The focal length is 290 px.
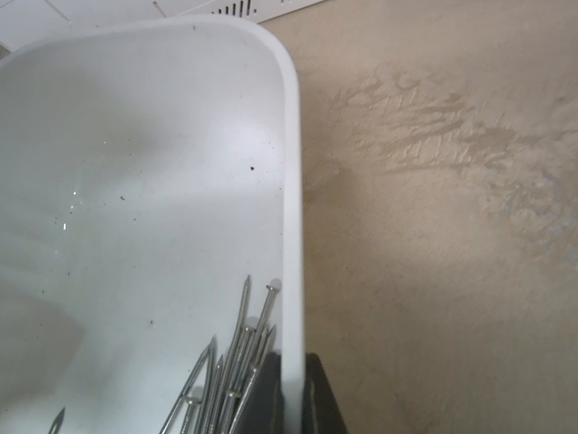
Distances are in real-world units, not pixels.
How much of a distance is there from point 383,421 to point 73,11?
324mm

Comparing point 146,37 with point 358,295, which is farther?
point 146,37

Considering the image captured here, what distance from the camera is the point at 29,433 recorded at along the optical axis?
156 mm

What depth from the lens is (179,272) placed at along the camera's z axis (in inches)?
6.68

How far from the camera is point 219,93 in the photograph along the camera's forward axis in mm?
171

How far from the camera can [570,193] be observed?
0.387 feet

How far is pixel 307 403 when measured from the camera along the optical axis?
0.08 metres

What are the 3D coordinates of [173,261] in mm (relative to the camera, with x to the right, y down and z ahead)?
(-67, 24, 173)

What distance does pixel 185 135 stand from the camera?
192 mm

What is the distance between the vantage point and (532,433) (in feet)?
0.33

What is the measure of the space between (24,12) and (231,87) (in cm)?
20.7

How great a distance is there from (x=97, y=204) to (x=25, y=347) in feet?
0.28

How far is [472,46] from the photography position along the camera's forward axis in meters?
0.15

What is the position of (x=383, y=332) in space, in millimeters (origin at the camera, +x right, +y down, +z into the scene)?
(40, 45, 127)

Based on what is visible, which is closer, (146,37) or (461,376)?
(461,376)

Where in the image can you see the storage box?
[292,149]

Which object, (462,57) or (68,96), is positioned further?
(68,96)

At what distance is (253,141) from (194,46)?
0.06 metres
